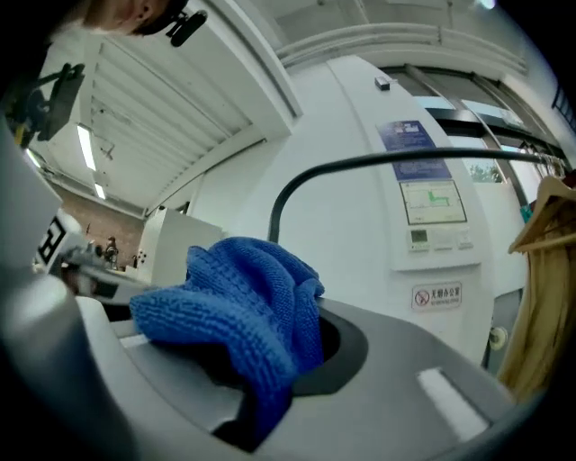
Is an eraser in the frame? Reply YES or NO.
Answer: NO
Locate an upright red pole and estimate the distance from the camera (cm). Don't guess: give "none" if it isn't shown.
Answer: none
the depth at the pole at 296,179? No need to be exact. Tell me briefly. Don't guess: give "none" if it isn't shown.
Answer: Close to 29 centimetres.
